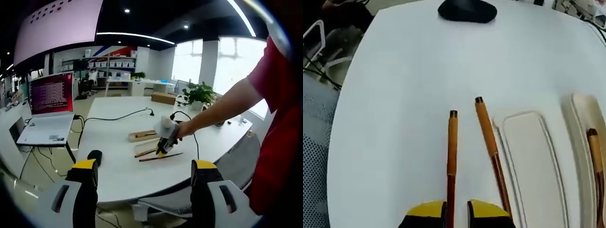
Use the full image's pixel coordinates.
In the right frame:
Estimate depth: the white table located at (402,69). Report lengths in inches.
7.5 inches
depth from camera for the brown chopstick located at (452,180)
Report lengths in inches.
5.2 inches
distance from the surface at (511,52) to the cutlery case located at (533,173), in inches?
6.3 inches
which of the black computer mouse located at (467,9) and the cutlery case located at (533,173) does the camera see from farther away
The black computer mouse
